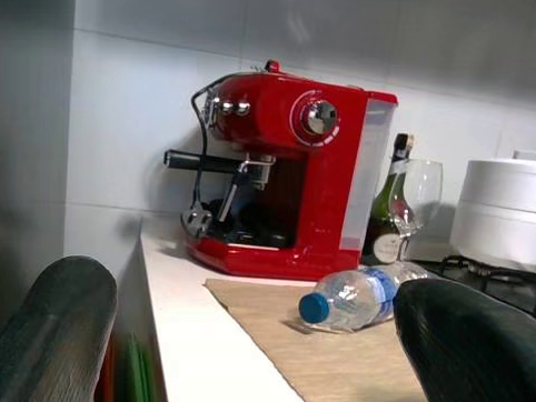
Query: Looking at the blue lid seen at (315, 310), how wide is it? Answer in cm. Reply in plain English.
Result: It's about 2.9 cm across.
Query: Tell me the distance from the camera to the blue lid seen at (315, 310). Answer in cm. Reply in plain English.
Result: About 42.9 cm from the camera.
